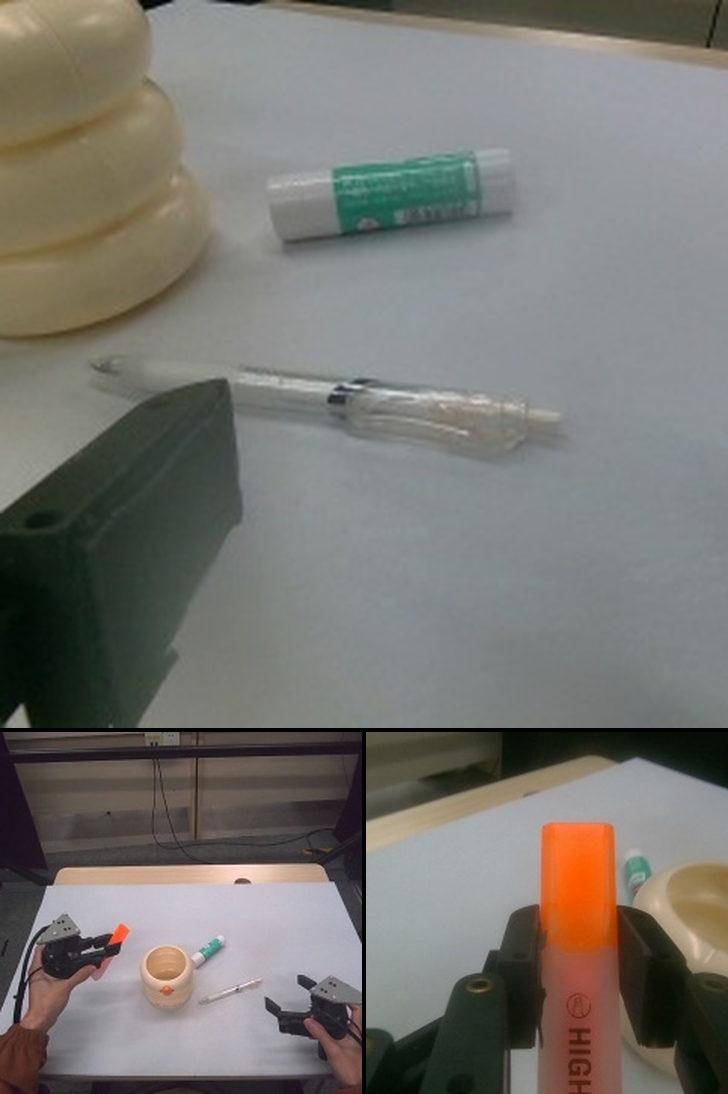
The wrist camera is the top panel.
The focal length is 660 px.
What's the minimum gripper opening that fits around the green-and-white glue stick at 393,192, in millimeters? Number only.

24

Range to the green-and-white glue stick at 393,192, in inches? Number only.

10.0

